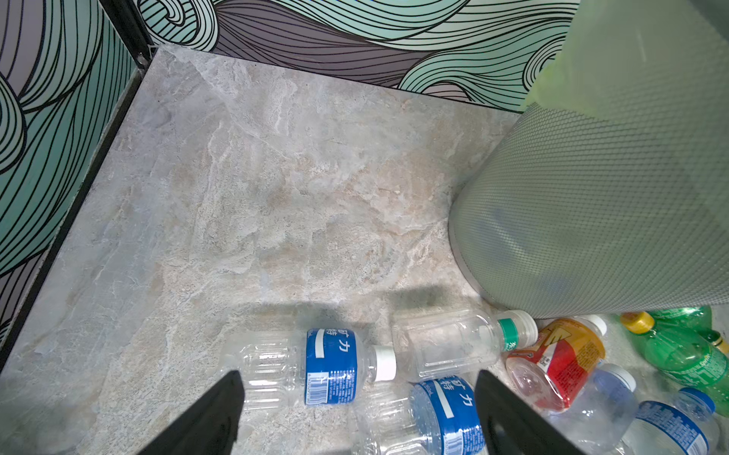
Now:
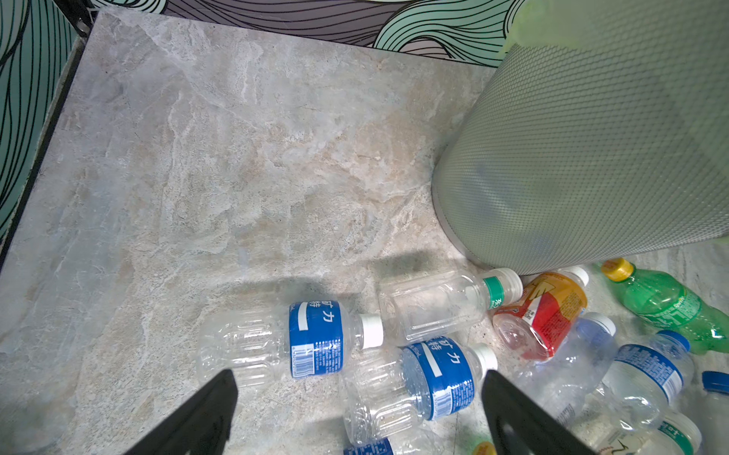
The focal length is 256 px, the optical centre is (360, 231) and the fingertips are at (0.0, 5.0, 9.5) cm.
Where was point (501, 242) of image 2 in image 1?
[517, 285]
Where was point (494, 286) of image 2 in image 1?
[509, 328]
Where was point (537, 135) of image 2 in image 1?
[555, 189]
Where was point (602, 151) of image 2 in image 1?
[619, 211]
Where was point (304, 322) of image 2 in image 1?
[320, 350]
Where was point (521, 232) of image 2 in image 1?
[537, 278]
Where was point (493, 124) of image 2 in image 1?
[512, 172]
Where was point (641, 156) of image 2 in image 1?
[658, 220]
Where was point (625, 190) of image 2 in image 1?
[643, 249]
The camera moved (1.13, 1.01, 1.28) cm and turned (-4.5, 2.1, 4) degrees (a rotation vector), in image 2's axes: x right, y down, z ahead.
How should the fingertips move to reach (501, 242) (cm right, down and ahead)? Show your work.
Match in image 1: (517, 285)
Lens distortion: small, but non-square pixels can throw off triangulation
Depth by eye: about 28.9 cm
Right of the camera: about 16.1 cm
Down from the camera: about 1.2 cm
From the fingertips = (right, down, depth) - fingertips = (16.1, 1.2, 28.9) - (0.0, 5.0, 9.5) = (16.1, -3.8, 19.4) cm
Between the fingers? no
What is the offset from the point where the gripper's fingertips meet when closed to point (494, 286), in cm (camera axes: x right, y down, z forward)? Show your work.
Match in image 1: (509, 328)
Lens distortion: small
Corrected for the turn = (509, 328) rotated by (4.5, -2.1, -4) degrees = (499, 294)
Disparity in y = 294 - 286 = 8 px, too small to triangulate
Depth by eye: about 28.6 cm
Right of the camera: about 15.1 cm
Down from the camera: about 5.8 cm
From the fingertips = (right, down, depth) - fingertips = (15.1, 5.8, 28.6) - (0.0, 5.0, 9.5) = (15.1, 0.8, 19.1) cm
Between the fingers? no
